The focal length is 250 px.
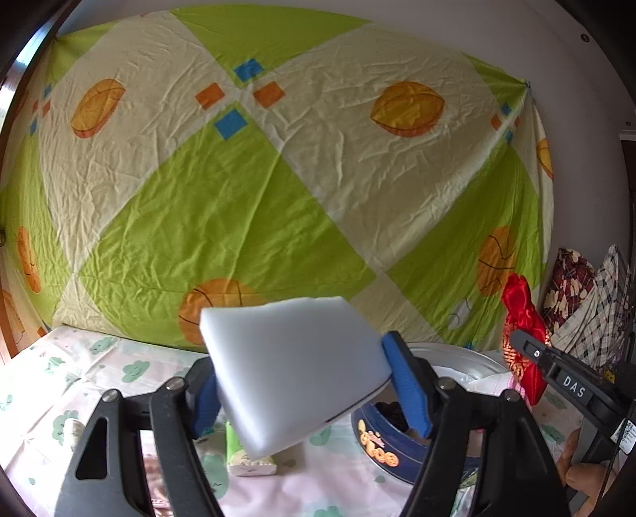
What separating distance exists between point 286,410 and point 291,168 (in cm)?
30.9

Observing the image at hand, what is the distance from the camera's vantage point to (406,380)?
0.083m

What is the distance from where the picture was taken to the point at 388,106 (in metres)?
0.328

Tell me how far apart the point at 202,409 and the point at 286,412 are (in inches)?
1.22

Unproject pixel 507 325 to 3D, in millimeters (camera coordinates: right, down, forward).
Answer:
(181, 60, 173)

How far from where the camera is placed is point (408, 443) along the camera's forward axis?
17.2cm

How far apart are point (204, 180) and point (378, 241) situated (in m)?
0.276

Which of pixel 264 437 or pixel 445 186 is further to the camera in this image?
pixel 445 186

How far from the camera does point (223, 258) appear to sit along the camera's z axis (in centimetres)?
33.0

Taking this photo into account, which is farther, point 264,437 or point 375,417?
point 375,417

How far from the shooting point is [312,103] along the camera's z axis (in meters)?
0.310

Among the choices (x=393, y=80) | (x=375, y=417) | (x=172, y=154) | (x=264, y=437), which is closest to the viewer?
(x=264, y=437)

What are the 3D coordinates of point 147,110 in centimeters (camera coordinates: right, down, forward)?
(-26.8, -24.4, 26.4)

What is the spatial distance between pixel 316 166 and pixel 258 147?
86mm

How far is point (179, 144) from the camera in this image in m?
0.288

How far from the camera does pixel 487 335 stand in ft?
1.539

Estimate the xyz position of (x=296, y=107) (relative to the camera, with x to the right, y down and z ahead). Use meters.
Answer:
(-0.030, -0.224, 0.308)

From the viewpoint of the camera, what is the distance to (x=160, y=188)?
0.295m

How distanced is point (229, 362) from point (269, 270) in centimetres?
26.6

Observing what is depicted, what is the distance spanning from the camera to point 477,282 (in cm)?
43.8

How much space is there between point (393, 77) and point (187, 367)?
1.995 feet

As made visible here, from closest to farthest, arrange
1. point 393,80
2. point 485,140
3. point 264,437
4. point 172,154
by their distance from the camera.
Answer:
1. point 264,437
2. point 172,154
3. point 393,80
4. point 485,140

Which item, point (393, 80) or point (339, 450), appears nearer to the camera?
point (339, 450)
